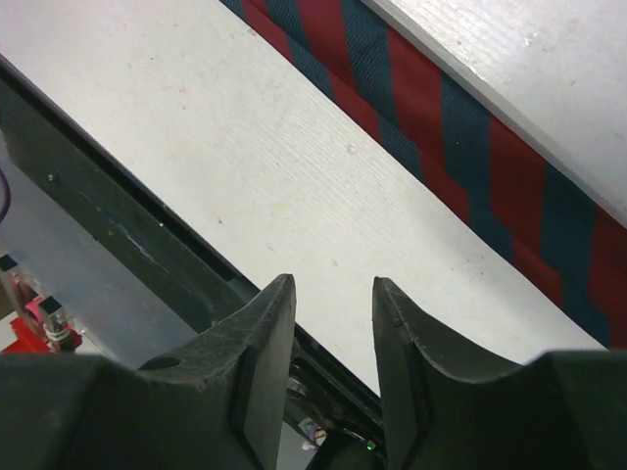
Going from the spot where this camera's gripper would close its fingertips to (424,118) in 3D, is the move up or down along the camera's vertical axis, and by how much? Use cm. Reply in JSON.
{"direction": "up", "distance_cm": 6.8}

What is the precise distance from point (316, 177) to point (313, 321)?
0.13 meters

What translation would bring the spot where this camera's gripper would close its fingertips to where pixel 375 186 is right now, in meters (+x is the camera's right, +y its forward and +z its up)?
(0.027, 0.078, 0.044)

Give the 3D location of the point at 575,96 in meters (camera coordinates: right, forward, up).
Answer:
(0.096, 0.148, 0.051)

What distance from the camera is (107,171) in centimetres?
40.2

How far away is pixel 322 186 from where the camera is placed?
0.821 feet

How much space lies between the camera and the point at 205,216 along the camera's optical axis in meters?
0.34

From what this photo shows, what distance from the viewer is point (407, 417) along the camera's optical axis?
7.5 centimetres

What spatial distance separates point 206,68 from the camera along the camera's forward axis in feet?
0.83

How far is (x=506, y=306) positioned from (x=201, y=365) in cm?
18.9

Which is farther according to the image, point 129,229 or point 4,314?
point 4,314

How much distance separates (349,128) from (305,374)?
0.25 metres

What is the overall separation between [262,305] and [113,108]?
0.29 metres

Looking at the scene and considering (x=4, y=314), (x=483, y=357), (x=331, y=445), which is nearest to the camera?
(x=483, y=357)

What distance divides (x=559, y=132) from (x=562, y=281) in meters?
0.07

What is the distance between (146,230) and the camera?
0.42 meters

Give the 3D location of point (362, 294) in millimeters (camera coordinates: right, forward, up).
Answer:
(33, 282, -39)

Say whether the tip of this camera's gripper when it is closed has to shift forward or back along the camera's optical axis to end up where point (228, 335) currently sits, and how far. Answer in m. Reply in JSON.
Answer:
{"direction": "back", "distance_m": 0.055}

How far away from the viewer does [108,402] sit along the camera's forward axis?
0.119 ft

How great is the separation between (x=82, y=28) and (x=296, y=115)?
18.5 cm

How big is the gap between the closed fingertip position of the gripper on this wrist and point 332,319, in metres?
0.18

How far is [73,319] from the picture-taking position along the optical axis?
2.683 feet

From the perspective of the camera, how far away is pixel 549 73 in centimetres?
15.0

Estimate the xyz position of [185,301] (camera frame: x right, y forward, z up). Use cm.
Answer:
(-13.3, 45.5, -6.9)

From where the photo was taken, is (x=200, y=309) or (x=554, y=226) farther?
(x=200, y=309)

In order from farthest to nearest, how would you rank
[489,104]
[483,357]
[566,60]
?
[489,104] > [566,60] > [483,357]

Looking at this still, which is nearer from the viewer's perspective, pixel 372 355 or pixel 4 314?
pixel 372 355
